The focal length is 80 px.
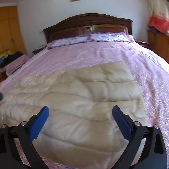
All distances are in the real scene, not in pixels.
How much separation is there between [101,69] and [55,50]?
3.247ft

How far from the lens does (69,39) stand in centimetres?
131.5

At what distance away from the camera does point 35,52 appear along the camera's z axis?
1.515 metres

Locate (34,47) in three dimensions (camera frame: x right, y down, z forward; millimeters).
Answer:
(-1441, -1069, 1806)

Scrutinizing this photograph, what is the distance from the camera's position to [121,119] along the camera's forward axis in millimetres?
82

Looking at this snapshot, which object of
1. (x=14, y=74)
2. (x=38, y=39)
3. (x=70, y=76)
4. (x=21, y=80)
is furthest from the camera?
(x=38, y=39)

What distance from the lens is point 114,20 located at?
1.208m

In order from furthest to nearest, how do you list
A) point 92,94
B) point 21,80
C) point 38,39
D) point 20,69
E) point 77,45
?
point 38,39, point 77,45, point 20,69, point 21,80, point 92,94

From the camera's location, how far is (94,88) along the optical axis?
0.172m

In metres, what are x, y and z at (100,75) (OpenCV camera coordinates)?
(0.039, -0.021, 0.195)

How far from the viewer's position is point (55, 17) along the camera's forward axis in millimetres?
1303

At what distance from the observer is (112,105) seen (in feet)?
0.464

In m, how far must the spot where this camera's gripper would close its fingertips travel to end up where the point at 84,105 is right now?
0.018

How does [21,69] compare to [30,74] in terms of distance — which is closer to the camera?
[30,74]

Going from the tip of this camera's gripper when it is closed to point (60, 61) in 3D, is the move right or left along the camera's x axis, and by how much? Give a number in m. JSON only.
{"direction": "left", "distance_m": 0.165}

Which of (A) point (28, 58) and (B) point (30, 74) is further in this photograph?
(A) point (28, 58)

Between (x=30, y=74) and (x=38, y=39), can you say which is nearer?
(x=30, y=74)

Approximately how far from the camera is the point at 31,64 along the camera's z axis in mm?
687

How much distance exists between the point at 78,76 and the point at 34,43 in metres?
2.348

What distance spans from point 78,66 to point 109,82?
28.5 cm

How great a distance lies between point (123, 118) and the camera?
79 millimetres

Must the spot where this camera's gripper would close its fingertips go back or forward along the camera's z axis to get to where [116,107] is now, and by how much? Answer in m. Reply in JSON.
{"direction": "back", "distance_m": 0.026}

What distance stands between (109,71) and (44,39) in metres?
2.158

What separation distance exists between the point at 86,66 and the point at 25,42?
97.77 inches

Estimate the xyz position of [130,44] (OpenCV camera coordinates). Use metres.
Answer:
(0.630, -0.541, 0.866)

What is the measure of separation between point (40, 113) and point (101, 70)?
0.565 ft

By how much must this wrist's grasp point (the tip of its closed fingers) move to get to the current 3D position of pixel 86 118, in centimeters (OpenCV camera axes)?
(1.0, 2.0, -0.1)
